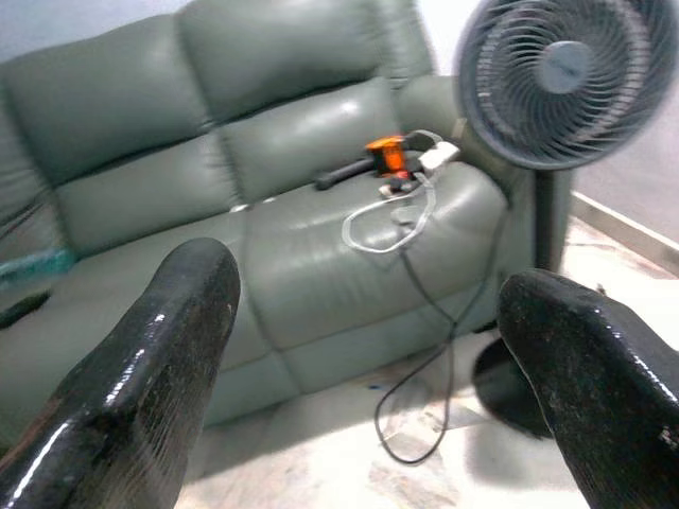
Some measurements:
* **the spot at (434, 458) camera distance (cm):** 89.7
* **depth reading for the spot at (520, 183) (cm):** 86.7
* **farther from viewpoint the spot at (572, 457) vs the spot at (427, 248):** spot at (427, 248)
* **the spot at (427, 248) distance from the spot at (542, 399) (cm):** 78.4
